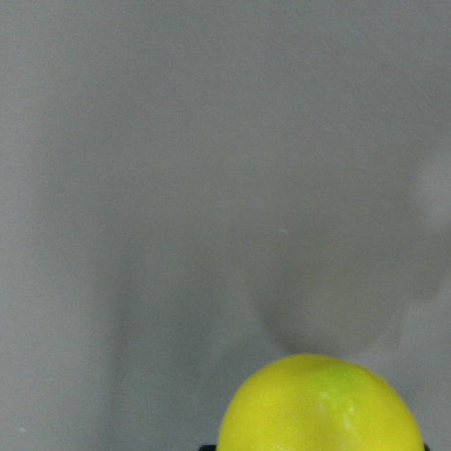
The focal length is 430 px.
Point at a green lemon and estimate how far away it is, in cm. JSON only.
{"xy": [307, 401], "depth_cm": 12.3}
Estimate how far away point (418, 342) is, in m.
0.172
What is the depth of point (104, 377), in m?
0.201
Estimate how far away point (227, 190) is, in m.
0.159
